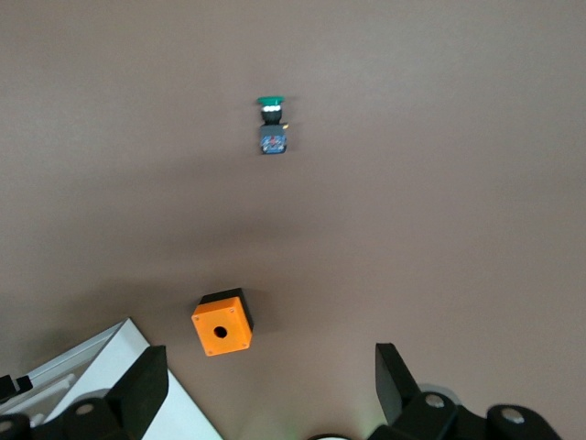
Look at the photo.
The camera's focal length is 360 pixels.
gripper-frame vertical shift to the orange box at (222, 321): down 14.0cm
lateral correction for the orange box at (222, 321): left
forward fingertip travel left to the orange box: 37.6cm
